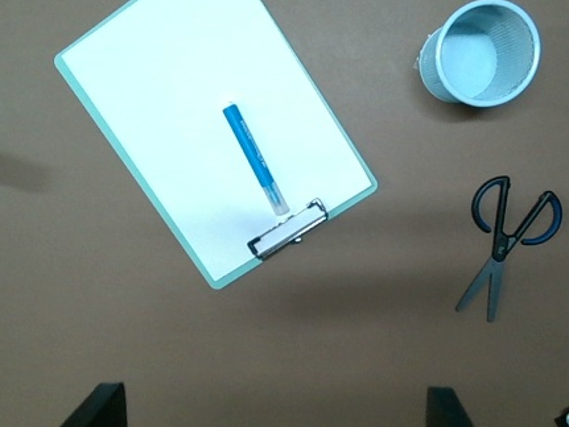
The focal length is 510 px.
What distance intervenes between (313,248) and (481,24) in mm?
287

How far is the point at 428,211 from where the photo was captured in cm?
54.9

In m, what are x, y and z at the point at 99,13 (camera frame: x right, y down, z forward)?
(-0.194, -0.211, 0.549)

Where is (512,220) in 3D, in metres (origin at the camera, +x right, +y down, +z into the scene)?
(0.249, 0.008, 0.541)

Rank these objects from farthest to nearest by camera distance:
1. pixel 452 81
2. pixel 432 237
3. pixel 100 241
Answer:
pixel 100 241, pixel 432 237, pixel 452 81

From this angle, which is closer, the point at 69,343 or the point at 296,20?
the point at 296,20

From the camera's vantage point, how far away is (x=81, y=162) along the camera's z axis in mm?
579

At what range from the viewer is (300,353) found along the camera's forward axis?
592mm

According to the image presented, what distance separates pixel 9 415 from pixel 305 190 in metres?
0.460

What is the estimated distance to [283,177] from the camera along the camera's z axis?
1.827 ft

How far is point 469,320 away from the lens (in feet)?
1.853

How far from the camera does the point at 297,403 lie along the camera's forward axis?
60.3 cm

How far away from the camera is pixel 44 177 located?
586mm

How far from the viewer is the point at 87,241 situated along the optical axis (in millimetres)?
594

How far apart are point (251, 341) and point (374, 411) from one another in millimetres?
167

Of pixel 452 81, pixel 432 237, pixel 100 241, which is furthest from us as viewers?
pixel 100 241

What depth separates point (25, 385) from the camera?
0.633 m

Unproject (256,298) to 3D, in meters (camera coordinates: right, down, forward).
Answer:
(-0.031, 0.097, 0.585)

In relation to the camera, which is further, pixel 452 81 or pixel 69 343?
pixel 69 343

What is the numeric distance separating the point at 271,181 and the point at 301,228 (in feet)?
0.201

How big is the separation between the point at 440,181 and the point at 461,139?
0.050 meters

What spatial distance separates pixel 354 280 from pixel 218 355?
18.3 centimetres
